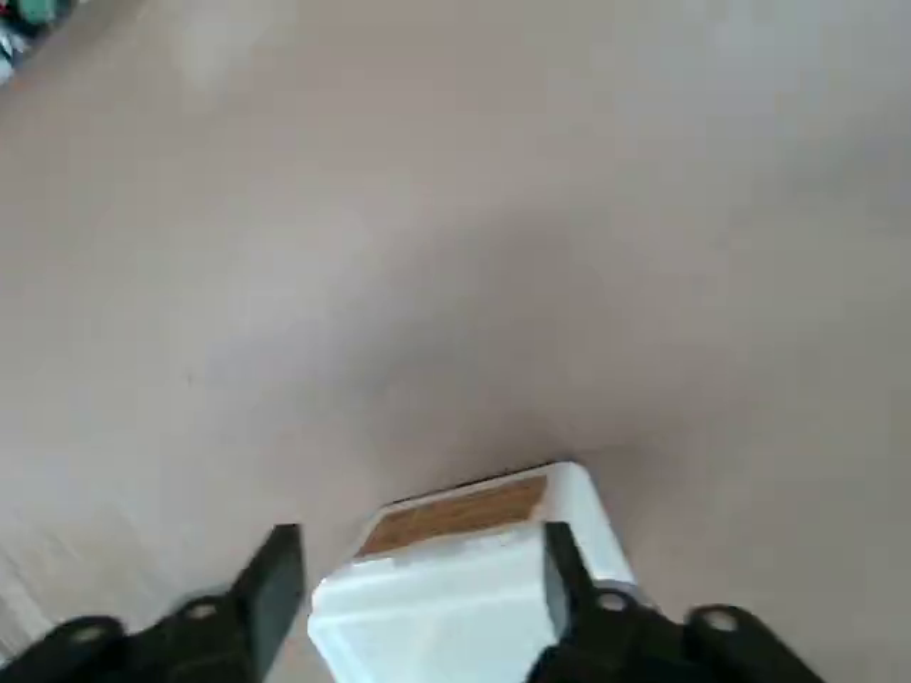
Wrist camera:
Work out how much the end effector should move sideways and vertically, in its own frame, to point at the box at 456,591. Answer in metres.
Right by 0.01 m / down by 0.13 m
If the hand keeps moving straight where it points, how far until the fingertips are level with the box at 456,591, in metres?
Approximately 0.19 m
